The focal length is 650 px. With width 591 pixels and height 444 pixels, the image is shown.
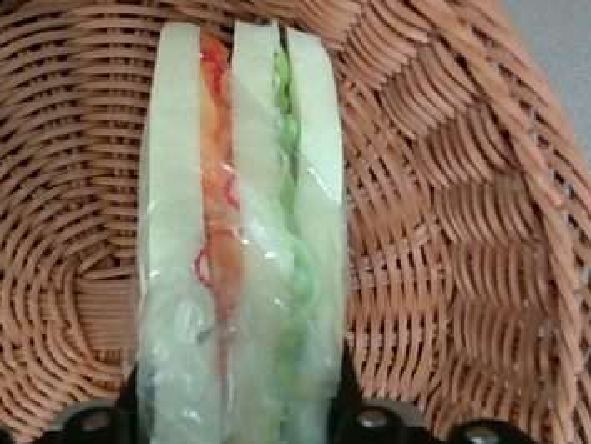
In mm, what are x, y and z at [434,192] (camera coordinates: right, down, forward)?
(44, -9, 205)

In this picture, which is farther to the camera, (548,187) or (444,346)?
(444,346)

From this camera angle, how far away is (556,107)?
0.159m

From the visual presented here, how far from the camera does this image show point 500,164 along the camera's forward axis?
0.172 meters

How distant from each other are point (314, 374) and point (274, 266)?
0.024 meters

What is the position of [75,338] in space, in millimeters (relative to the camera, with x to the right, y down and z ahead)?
(-76, 40, 229)

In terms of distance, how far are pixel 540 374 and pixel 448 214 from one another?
0.053m

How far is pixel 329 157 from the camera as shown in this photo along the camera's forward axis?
6.33 inches

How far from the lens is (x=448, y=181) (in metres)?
0.197

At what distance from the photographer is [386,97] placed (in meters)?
0.195

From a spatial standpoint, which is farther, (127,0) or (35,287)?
(35,287)

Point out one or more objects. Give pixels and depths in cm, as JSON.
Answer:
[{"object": "sandwich", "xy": [242, 294], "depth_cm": 13.8}]

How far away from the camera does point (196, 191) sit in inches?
5.80

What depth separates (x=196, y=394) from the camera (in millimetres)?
130

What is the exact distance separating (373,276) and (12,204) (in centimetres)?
12.2

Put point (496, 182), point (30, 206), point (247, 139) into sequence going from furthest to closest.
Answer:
point (30, 206), point (496, 182), point (247, 139)

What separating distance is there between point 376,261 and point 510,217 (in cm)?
4.8

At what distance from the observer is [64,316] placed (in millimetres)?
229
